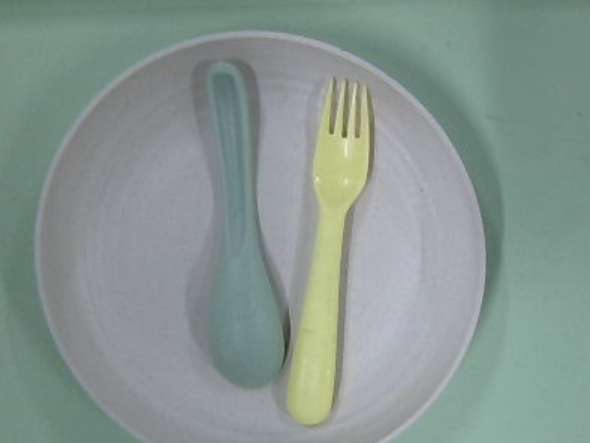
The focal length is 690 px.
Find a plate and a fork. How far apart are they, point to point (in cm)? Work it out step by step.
Plate: pixel (125, 214), depth ≈ 32.4 cm
Fork: pixel (345, 135), depth ≈ 31.9 cm
Offset in the image plane ≈ 11.0 cm
Depth offset = 32.4 - 31.9 = 0.5 cm
Straight-line distance = √(offset in the image plane² + depth offset²) = √(11.0² + 0.5²) = 11.0 cm
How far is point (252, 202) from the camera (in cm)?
32.4
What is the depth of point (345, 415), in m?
0.345
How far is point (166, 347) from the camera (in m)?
0.337
